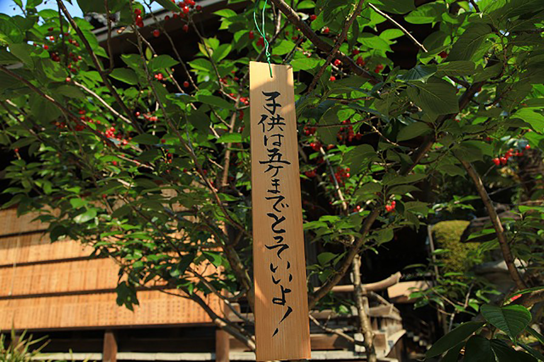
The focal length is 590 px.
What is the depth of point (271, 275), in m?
0.77
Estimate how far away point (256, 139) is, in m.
0.79
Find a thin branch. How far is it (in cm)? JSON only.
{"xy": [495, 225], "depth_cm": 102.4}
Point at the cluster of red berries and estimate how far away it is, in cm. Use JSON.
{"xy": [508, 156], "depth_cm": 129.7}
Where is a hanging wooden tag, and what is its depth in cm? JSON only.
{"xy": [277, 218], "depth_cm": 77.7}
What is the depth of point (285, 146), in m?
0.80
